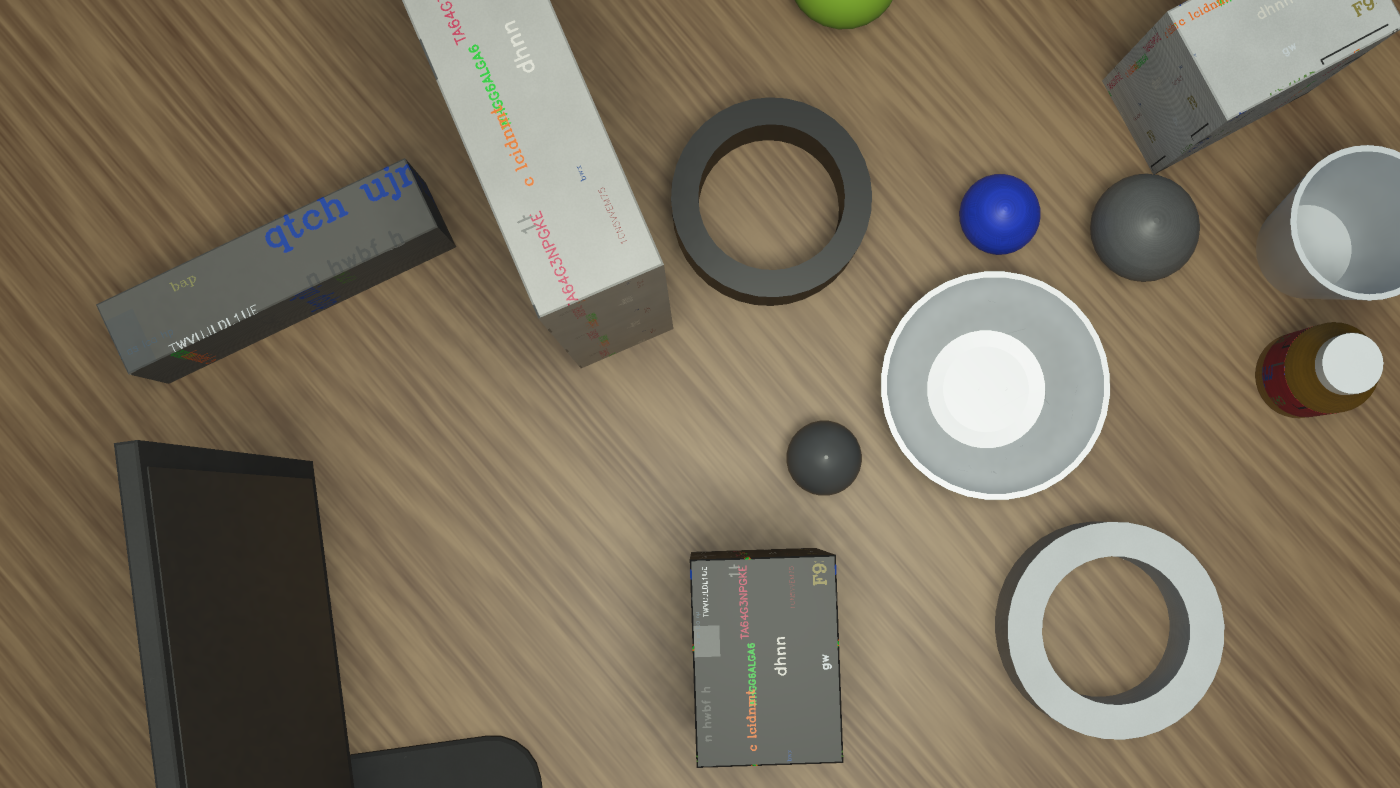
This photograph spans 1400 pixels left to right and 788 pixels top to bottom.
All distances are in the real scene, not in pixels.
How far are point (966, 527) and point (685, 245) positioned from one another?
21.5 centimetres

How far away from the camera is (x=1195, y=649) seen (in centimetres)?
108.8

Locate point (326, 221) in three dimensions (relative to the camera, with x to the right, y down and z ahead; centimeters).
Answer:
(-18.7, -8.6, 106.5)

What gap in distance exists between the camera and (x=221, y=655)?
0.79 meters

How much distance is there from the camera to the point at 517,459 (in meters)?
1.14

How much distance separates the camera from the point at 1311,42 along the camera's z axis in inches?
38.94

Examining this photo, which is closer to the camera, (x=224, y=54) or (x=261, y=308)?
(x=261, y=308)

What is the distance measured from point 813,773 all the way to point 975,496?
6.83 inches

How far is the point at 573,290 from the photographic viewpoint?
841 millimetres

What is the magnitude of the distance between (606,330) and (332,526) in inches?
9.05

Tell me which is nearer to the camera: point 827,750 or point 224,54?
point 827,750

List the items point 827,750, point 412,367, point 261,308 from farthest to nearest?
point 412,367
point 261,308
point 827,750

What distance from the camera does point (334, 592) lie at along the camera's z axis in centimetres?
113.8

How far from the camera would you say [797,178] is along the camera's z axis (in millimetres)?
1150

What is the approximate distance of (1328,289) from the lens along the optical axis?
1.04m

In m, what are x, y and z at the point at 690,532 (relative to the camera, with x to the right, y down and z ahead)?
(-0.005, 0.074, 1.139)

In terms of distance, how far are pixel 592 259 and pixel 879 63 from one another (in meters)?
0.36
